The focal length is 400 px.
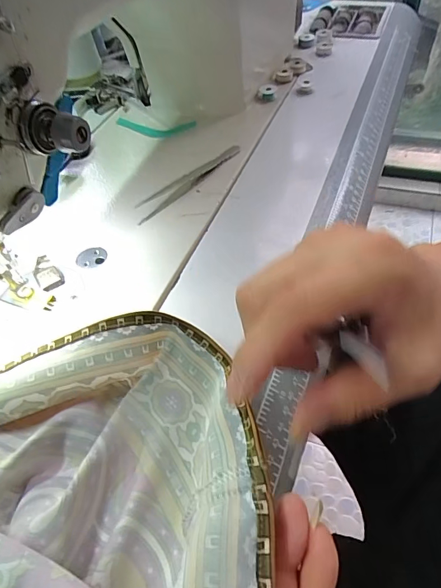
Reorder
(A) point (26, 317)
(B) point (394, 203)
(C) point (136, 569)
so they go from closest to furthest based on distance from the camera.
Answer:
(C) point (136, 569), (A) point (26, 317), (B) point (394, 203)

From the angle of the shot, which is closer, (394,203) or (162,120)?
(162,120)

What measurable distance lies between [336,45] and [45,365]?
1.656 feet

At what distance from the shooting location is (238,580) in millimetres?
132

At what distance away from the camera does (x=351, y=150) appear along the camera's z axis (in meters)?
0.37

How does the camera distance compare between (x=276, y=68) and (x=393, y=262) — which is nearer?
(x=393, y=262)

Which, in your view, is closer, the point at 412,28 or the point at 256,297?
the point at 256,297

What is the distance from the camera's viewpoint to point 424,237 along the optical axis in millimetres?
1368

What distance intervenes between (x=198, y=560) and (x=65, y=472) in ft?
0.36

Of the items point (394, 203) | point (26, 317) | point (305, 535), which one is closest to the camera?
point (305, 535)

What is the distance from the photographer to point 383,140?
410mm

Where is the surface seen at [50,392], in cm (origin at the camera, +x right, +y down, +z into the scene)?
(-9.1, 5.3, 21.4)

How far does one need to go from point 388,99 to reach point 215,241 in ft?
0.92

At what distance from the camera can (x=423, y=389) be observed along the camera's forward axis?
0.17 meters

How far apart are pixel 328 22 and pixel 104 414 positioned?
1.854ft

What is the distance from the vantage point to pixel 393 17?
0.53 m

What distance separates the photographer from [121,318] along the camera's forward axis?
0.749ft

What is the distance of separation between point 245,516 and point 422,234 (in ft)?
4.69

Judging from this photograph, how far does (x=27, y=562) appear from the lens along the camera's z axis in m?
0.16

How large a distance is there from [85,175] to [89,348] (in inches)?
9.15

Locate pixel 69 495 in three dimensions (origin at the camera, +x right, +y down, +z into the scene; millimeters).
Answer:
(-71, 95, 187)

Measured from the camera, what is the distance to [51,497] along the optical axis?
0.638ft

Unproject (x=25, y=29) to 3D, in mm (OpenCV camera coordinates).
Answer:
(-90, -121, 183)
